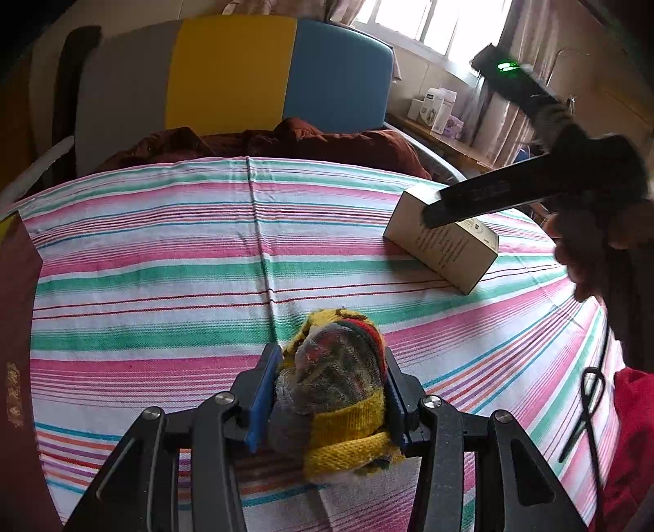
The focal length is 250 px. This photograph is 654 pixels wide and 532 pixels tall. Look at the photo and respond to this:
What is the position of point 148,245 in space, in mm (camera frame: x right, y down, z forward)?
(-126, -29, 145)

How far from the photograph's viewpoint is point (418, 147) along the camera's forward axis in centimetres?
64.1

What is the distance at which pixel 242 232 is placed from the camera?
0.18 metres

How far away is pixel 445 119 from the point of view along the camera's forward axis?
2.845ft

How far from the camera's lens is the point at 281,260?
16.7 cm

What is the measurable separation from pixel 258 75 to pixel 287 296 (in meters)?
0.76

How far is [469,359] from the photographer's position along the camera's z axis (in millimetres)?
149

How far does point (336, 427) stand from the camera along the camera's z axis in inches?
2.76

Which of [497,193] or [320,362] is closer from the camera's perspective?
[320,362]

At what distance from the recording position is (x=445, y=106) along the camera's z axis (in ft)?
2.68

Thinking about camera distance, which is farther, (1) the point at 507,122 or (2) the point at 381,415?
(1) the point at 507,122

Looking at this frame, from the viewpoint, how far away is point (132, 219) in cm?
15.9

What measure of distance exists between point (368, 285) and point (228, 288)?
93mm

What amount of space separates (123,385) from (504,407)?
0.23 metres

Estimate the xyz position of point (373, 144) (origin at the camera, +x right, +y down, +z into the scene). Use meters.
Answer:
(0.085, -0.248, 0.383)

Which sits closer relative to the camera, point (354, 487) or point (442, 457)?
point (442, 457)

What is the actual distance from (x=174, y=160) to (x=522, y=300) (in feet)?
1.97
